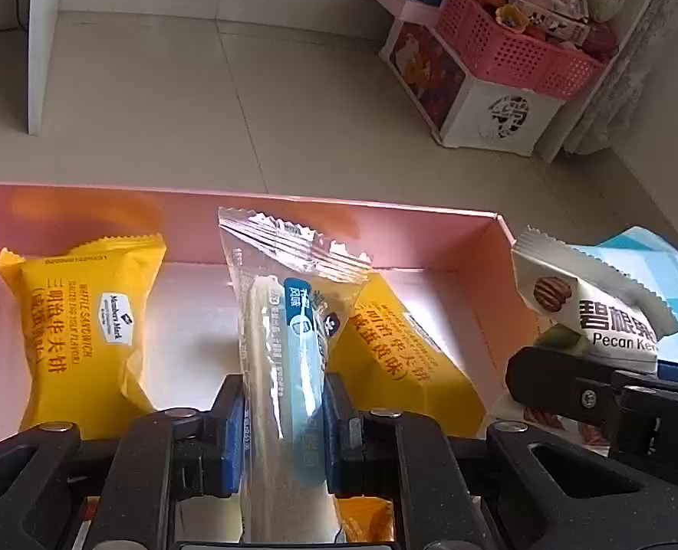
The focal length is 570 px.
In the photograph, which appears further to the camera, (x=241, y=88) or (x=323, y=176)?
(x=241, y=88)

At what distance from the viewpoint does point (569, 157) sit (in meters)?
1.17

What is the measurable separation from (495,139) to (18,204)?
3.293 feet

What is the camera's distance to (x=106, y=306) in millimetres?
189

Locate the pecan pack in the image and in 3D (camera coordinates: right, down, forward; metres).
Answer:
(595, 311), at (0.081, 0.012, 0.169)

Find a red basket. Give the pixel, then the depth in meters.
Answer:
(518, 50), 0.882 meters

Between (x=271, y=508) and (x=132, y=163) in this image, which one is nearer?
(x=271, y=508)

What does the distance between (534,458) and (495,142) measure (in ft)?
3.54

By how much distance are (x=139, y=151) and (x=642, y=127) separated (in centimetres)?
94.5

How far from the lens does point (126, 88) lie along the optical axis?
85.9 cm

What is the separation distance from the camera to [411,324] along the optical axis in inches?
8.90

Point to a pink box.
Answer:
(365, 223)

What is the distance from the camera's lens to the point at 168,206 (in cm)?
23.7

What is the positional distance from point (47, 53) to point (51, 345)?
76.2 centimetres

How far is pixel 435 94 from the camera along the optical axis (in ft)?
3.48

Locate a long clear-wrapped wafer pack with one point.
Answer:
(288, 334)

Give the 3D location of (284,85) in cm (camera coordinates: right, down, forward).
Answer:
(-9.8, -34.8, 101.0)

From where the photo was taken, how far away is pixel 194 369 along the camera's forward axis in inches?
9.19

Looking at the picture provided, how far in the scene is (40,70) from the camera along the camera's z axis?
0.67 m

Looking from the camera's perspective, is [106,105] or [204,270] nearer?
[204,270]

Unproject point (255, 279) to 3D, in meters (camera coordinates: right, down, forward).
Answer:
(-0.021, 0.001, 0.142)
